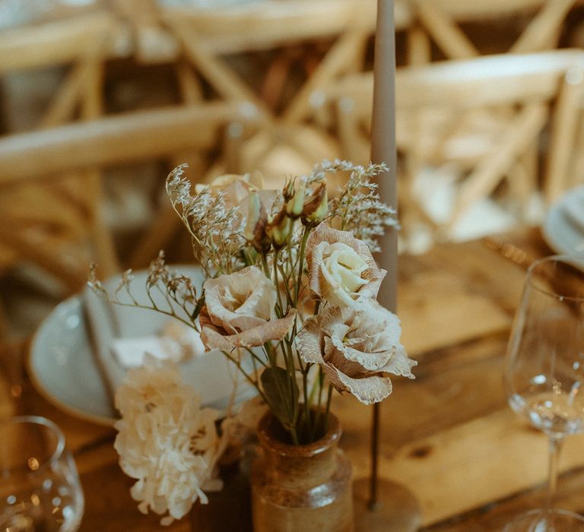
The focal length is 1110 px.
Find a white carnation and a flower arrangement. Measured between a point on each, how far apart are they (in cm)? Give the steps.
White carnation: at (164, 439), depth ≈ 70.8 cm
Flower arrangement: at (264, 315), depth ≈ 62.9 cm
Offset in the image plane ≈ 10.5 cm
Depth offset = 70.8 - 62.9 = 7.9 cm
Total distance = √(offset in the image plane² + depth offset²) = √(10.5² + 7.9²) = 13.1 cm
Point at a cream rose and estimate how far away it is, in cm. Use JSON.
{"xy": [356, 348], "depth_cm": 63.6}
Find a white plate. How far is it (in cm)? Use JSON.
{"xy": [83, 373], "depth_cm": 101.4}
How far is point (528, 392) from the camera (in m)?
0.822
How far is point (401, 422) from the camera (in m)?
0.976
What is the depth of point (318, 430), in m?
0.717
